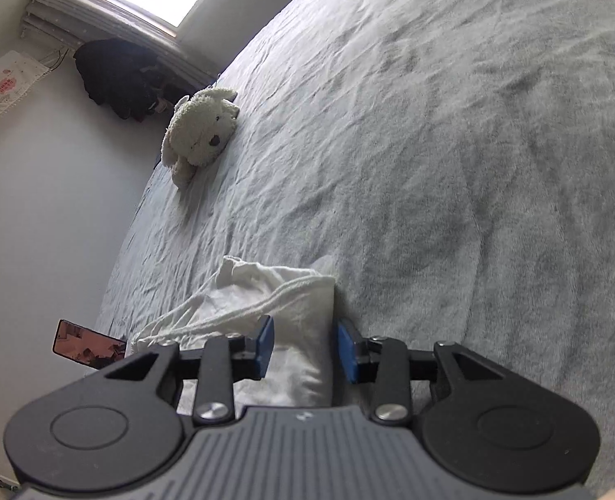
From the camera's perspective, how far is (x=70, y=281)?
1.428m

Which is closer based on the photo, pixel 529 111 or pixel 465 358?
pixel 465 358

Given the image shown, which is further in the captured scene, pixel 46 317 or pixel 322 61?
pixel 46 317

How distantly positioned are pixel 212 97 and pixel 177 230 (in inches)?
10.01

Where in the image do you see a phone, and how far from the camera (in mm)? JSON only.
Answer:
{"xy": [88, 344], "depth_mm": 473}

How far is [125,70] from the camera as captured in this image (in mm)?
1779

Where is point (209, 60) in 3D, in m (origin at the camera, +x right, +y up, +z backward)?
(-0.821, 1.602, -2.131)

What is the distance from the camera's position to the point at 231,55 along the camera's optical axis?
2.114 metres

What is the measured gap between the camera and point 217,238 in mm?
330

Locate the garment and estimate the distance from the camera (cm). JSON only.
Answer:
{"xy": [283, 305], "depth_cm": 15.1}

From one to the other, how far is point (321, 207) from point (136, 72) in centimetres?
250.0

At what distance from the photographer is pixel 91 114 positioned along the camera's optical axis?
1838 millimetres

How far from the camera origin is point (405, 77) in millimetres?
202

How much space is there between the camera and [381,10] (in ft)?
0.976

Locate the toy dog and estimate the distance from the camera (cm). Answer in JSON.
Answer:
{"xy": [202, 132], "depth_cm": 49.0}

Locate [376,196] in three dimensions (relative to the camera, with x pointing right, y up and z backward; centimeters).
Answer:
(4.1, 3.1, -17.5)

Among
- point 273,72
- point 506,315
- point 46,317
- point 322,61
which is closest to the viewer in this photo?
point 506,315

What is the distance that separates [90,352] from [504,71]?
0.714m

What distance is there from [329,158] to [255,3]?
7.871 ft

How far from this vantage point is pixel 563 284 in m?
0.082
